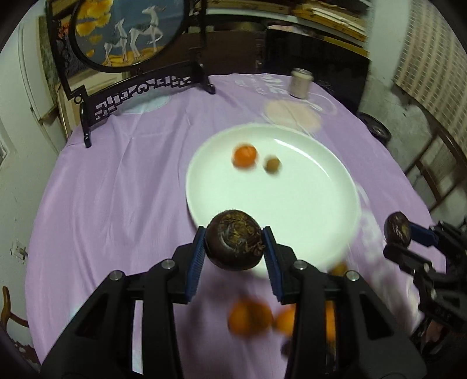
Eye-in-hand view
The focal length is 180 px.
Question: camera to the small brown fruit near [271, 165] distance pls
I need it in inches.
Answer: 10.6

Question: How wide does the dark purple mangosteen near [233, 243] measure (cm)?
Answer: 3.5

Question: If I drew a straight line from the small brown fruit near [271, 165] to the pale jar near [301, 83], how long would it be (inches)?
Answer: 14.1

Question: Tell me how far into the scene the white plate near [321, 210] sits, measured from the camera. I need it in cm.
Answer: 24.3

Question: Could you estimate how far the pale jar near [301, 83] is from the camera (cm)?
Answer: 44.8

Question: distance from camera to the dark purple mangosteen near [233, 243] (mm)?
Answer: 100

